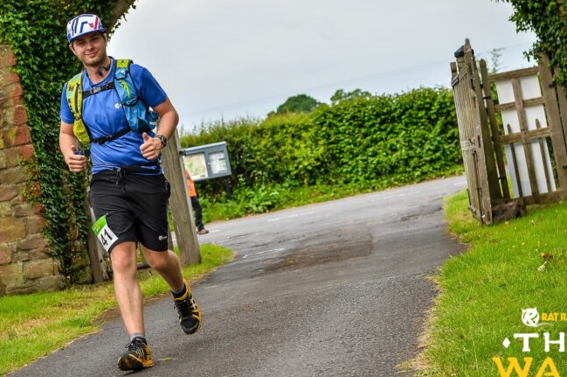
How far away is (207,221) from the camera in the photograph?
25082mm

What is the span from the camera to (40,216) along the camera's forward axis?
12.0 m

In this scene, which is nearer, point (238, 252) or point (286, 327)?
point (286, 327)

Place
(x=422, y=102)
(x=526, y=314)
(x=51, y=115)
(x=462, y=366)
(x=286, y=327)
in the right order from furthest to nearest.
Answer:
(x=422, y=102) > (x=51, y=115) > (x=286, y=327) > (x=526, y=314) > (x=462, y=366)

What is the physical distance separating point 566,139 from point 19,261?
7524 mm

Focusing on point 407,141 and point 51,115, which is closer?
point 51,115

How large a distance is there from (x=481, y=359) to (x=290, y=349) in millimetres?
1649

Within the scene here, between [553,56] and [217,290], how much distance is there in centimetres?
530

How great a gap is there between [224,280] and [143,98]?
5077mm

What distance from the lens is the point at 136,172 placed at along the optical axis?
5.97 meters

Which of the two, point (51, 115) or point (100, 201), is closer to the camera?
point (100, 201)

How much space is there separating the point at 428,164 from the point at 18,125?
15.2m

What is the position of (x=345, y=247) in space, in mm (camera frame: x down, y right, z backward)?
(804, 850, -12162)

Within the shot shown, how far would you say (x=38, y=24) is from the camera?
480 inches

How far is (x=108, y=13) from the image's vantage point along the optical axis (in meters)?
12.7

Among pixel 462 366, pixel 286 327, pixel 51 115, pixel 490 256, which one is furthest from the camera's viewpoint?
pixel 51 115

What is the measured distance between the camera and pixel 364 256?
35.0ft

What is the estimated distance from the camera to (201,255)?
13.4 metres

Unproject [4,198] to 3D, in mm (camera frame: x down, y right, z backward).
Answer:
(139, -3893, -11984)

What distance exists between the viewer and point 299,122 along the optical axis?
26.0 meters

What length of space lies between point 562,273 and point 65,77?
825 centimetres

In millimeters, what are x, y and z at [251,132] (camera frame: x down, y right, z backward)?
(-1706, -988, -26571)

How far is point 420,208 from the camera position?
16253 mm
